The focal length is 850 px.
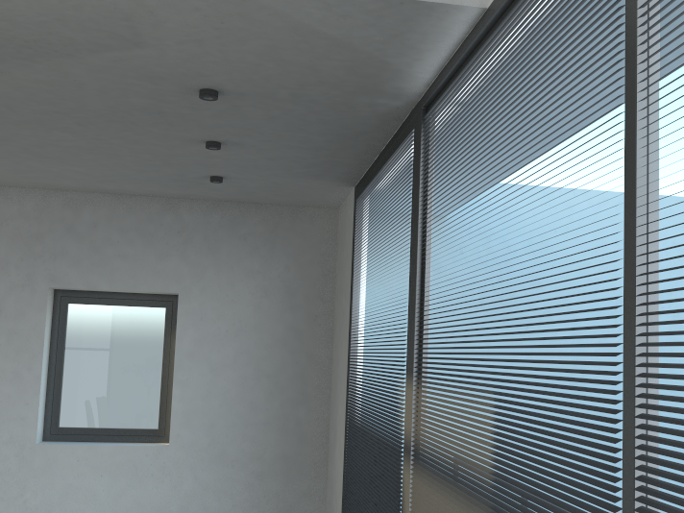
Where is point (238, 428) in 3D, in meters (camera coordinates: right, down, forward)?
(-0.75, 1.26, 6.26)

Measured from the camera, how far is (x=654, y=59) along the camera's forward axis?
1.55m

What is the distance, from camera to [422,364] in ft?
11.3

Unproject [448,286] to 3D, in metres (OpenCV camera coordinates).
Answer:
(0.39, 0.11, 3.10)

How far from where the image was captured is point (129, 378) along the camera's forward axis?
21.1ft

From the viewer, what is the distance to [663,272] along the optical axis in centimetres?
147

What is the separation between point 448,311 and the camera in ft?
9.63

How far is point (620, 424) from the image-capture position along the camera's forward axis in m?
1.66

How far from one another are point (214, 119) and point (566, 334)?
2.63 m

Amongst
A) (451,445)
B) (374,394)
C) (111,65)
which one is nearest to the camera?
(451,445)

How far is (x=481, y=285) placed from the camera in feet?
8.76

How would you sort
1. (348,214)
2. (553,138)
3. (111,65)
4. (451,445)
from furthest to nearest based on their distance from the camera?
1. (348,214)
2. (111,65)
3. (451,445)
4. (553,138)

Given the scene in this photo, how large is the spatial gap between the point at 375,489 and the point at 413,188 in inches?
61.7

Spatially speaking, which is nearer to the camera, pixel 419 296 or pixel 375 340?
pixel 419 296

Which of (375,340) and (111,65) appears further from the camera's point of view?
(375,340)

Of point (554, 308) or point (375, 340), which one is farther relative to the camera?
point (375, 340)

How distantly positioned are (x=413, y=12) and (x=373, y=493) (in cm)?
249

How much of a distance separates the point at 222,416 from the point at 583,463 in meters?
4.78

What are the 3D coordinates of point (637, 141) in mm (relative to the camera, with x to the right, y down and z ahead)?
(564, -220, 1598)

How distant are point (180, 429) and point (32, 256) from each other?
63.8 inches

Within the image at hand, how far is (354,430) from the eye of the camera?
5.04m

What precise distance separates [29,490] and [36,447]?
0.97ft

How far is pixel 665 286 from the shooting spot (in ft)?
4.78
